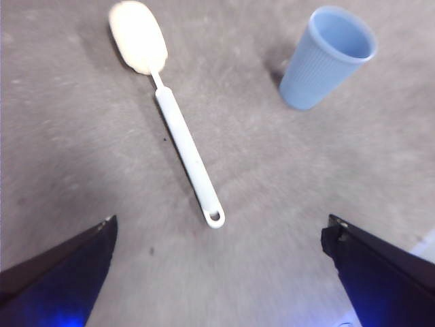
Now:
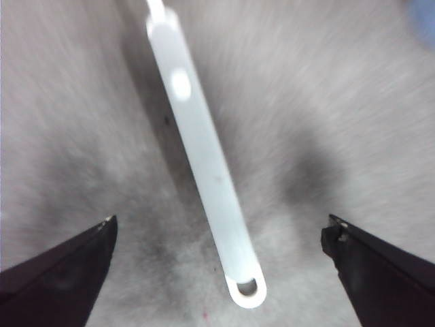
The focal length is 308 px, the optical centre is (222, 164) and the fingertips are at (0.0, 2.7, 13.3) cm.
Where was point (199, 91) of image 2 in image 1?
[184, 123]
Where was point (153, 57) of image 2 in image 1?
[157, 108]
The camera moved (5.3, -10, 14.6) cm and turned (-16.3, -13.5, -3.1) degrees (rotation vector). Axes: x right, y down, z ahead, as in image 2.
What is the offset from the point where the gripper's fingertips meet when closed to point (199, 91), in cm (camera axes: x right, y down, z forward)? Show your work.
In image 1: (184, 123)
Lens distortion: small
Without the rotation = (184, 123) rotated by (16.3, 13.5, 3.1) degrees = (262, 27)
Disparity in y = 27 − 91 = -64 px
Pixels from centre = 27 − 164 = -137 px
Depth = (focal length × move down − pixels from centre × move ahead) ÷ disparity = (308 × (-10) − (-137) × 14.6) ÷ (-64) = (-3080 − (-2000.2)) ÷ (-64) = -1079.8 ÷ (-64) = 16.9 cm
Right of the camera = (x − centre x) × depth ÷ focal length = (199 − 222) × 16.9 ÷ 308 = -1.3 cm
Down from the camera = (y − centre y) × depth ÷ focal length = (91 − 164) × 16.9 ÷ 308 = -4.0 cm
From the fingertips = (right, down, depth) − fingertips = (-1.3, -4.0, 16.9) − (0.0, 2.7, 13.3) = (-1.3, -6.7, 3.6) cm
Between the fingers? no
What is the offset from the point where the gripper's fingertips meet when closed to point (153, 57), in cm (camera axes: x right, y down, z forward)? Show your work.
In image 1: (157, 108)
Lens distortion: small
Without the rotation = (157, 108) rotated by (16.3, 13.5, 3.1) degrees = (234, 10)
Disparity in x = 234 − 153 = 81 px
Pixels from centre = 234 − 222 = 12 px
Depth = (focal length × move right − pixels from centre × move ahead) ÷ disparity = (308 × 5.3 − 12 × 14.6) ÷ 81 = (1632.4 − 175.2) ÷ 81 = 1457.2 ÷ 81 = 18.0 cm
Right of the camera = (x − centre x) × depth ÷ focal length = (153 − 222) × 18.0 ÷ 308 = -4.0 cm
Down from the camera = (y − centre y) × depth ÷ focal length = (57 − 164) × 18.0 ÷ 308 = -6.3 cm
From the fingertips = (right, down, depth) − fingertips = (-4.0, -6.3, 18.0) − (0.0, 2.7, 13.3) = (-4.0, -9.0, 4.7) cm
Between the fingers? no
